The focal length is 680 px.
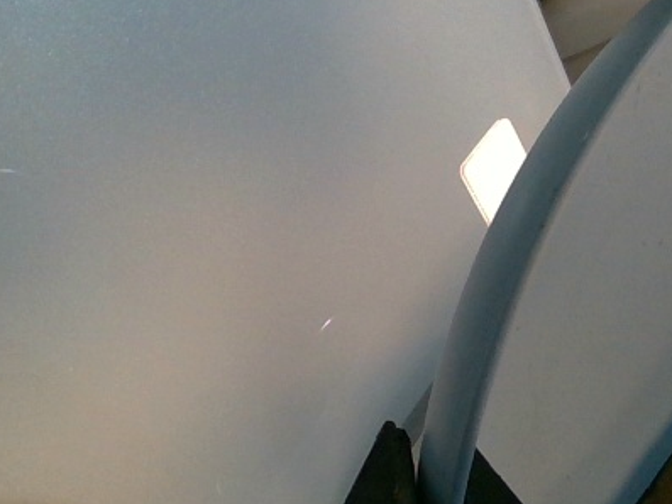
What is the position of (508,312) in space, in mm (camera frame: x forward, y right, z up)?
(80, 21, -7)

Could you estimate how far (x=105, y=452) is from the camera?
0.359 m

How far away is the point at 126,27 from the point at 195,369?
19.3 cm

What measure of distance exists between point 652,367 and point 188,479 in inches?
12.40

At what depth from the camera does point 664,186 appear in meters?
0.126

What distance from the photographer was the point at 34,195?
0.346 meters

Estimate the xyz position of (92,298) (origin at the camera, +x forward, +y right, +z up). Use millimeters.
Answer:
(359, -129, -25)

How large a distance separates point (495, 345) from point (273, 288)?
0.350 m

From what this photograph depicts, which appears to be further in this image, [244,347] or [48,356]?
[244,347]

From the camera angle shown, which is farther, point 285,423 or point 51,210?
point 285,423

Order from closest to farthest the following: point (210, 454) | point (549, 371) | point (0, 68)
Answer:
point (549, 371), point (0, 68), point (210, 454)

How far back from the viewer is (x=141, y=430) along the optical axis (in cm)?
37.1

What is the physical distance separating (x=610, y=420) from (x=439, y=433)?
0.193 feet

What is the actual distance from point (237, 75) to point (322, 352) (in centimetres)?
18.2

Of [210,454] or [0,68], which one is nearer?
[0,68]

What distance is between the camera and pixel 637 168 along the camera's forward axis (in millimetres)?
121

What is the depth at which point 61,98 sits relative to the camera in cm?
35.6

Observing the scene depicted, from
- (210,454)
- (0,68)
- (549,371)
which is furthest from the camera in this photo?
(210,454)

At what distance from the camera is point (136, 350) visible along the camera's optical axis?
0.372m

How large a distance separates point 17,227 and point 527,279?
1.043 ft

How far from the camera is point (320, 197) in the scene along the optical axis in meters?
0.449

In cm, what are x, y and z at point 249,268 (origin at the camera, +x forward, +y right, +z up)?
(41.5, -5.2, -1.0)

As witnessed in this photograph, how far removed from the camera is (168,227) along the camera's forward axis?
1.269 feet
